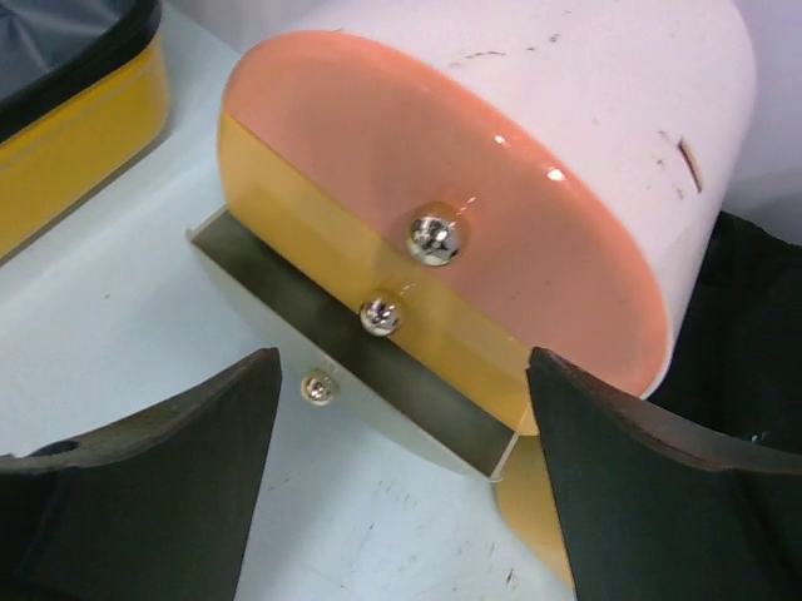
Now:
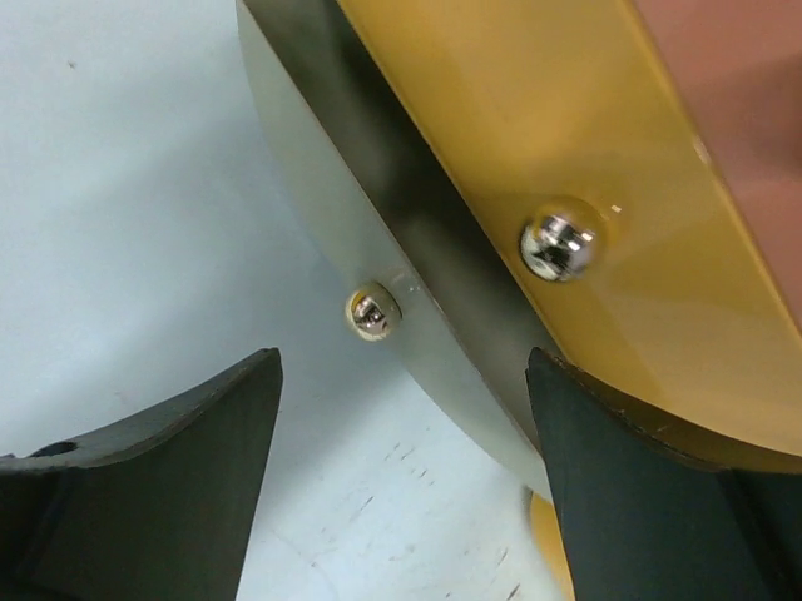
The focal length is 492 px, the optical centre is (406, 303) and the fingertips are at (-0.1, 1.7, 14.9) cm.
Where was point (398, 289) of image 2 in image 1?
[329, 371]
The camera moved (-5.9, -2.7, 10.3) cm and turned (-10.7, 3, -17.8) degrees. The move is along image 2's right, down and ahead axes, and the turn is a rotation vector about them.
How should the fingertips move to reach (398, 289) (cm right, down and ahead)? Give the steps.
In image 1: (329, 371)
Lens distortion: small
With the camera's turn undone = (329, 371) rotated by (10.7, -3, 17.8) degrees = (300, 249)
Disparity in x = 300 - 398 = -98 px
Pixels from centre = 300 - 406 = -106 px
Depth = (focal length · move right - pixels from centre · move ahead) / disparity = (492 · (-5.9) - (-106) · 10.3) / (-98) = (-2902.8 - (-1091.8)) / (-98) = -1811 / (-98) = 18.5 cm
Right of the camera = (x - centre x) · depth / focal length = (398 - 406) · 18.5 / 492 = -0.3 cm
Down from the camera = (y - centre y) · depth / focal length = (289 - 303) · 18.5 / 492 = -0.5 cm
From the fingertips = (right, down, depth) - fingertips = (-0.3, -0.5, 18.5) - (-0.1, 1.7, 14.9) = (-0.2, -2.2, 3.6) cm
Is that point where the fingertips would close? no
